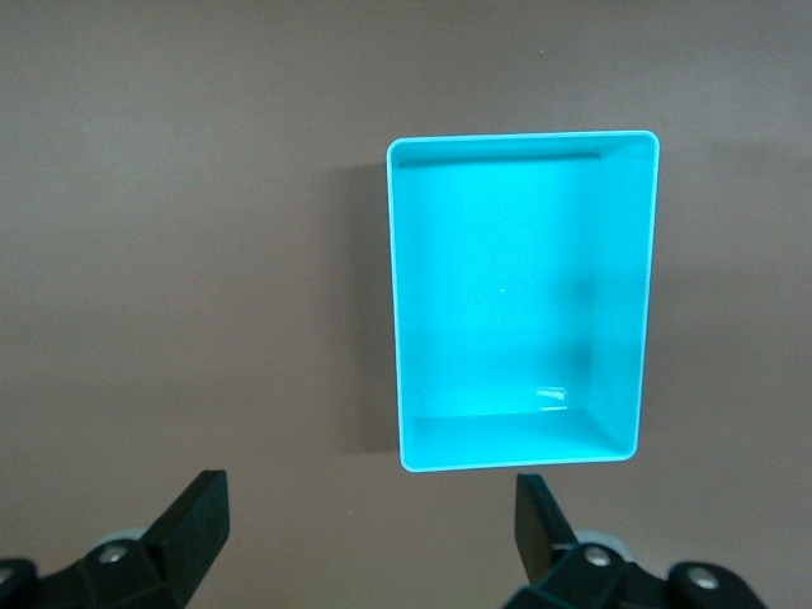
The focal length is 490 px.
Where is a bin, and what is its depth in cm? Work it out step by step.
Location: (623, 292)
Endpoints: (394, 305), (648, 297)
Apparent size = sqrt((648 - 394)**2 + (305 - 297)**2) = 254 px
True size ~ 25.7 cm
Distance from the camera = focal length * true size / apparent size = 490 * 25.7 / 254 = 49.6 cm
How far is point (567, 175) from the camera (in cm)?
52.2
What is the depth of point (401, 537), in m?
0.61
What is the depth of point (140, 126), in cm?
49.9
